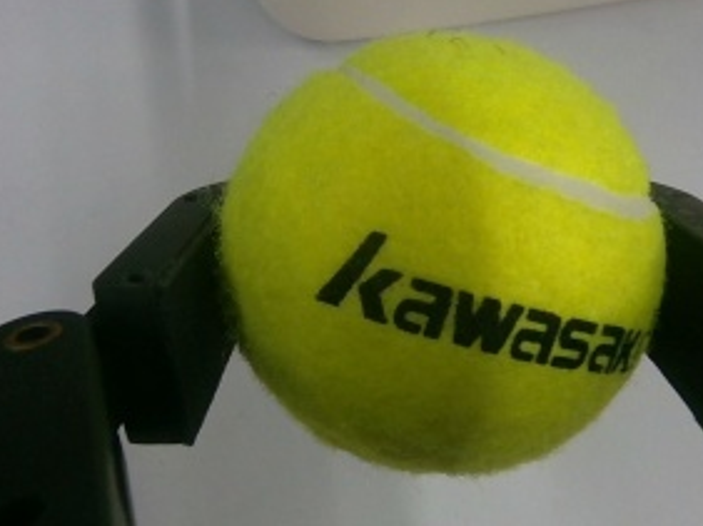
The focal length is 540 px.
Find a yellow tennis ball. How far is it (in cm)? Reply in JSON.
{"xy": [444, 228], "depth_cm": 6.5}
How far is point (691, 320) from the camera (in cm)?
8.4
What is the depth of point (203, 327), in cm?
8.2
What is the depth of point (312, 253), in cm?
6.9
